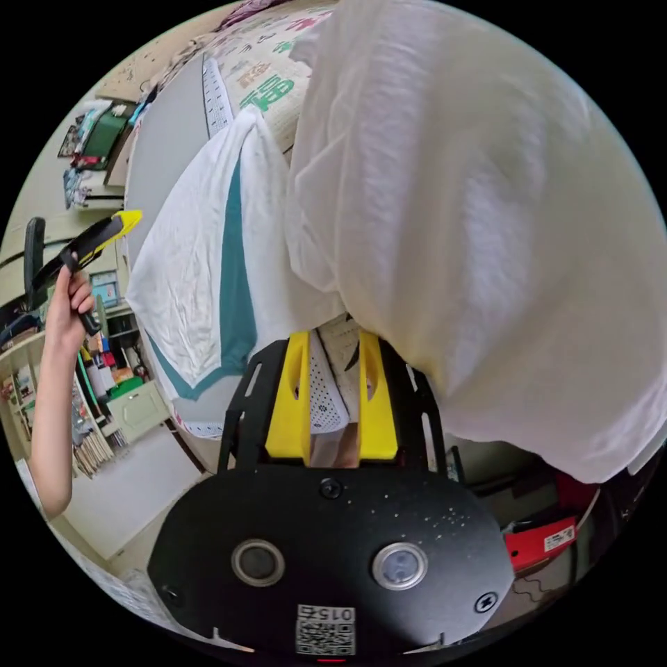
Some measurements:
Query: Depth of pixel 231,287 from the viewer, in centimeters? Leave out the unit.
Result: 24.4
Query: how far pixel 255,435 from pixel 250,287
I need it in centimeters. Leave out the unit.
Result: 21.4
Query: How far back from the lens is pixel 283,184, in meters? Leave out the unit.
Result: 0.183
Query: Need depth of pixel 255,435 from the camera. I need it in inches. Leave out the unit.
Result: 2.4
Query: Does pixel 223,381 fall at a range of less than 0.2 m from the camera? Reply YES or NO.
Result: NO
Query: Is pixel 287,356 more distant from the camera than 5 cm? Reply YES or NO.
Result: YES
